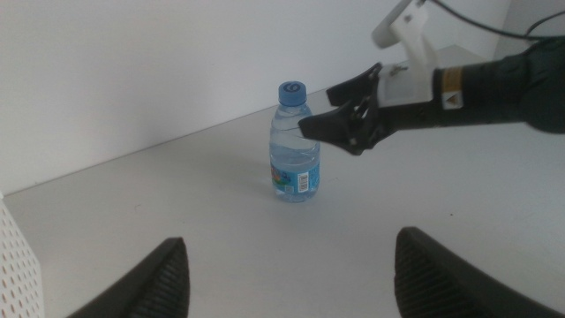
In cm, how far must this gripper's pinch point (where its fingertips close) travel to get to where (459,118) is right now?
29.3

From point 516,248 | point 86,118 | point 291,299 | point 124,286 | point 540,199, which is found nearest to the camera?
point 124,286

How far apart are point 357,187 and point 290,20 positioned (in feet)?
0.943

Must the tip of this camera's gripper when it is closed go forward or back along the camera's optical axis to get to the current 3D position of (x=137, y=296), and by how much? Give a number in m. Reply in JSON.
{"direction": "back", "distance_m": 0.036}

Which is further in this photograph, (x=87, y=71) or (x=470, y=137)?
(x=470, y=137)

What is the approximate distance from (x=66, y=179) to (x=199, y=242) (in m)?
0.258

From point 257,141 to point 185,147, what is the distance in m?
0.117

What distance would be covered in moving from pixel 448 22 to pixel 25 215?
0.825 metres

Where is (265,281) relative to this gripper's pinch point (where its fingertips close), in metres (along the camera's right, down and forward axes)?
(-0.024, 0.106, 0.333)

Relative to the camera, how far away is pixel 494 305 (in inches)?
2.96

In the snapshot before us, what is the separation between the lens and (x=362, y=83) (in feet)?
1.400

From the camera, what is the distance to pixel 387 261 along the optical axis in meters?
0.463

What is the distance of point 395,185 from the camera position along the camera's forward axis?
1.832 feet

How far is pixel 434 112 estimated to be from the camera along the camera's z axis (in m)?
0.367

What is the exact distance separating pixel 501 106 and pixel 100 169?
55.1cm

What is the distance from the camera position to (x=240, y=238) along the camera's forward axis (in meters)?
0.503

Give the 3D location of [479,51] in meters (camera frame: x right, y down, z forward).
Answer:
(0.445, -0.244, 0.910)

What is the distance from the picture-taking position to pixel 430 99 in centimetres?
36.5

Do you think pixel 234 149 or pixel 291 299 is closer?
pixel 291 299

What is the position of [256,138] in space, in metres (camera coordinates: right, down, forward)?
(-0.045, -0.036, 0.665)

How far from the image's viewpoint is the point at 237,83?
660mm

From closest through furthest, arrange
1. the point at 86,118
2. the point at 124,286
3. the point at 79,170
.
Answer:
the point at 124,286, the point at 86,118, the point at 79,170

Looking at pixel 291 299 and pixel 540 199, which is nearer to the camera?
pixel 291 299

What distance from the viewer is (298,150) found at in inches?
19.05

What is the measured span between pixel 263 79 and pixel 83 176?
0.323 meters

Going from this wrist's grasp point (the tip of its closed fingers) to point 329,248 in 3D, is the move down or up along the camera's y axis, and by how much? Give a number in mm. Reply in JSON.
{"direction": "down", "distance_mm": 76}

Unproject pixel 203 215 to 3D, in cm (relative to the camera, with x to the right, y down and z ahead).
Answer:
(-10.7, 7.4, 53.6)
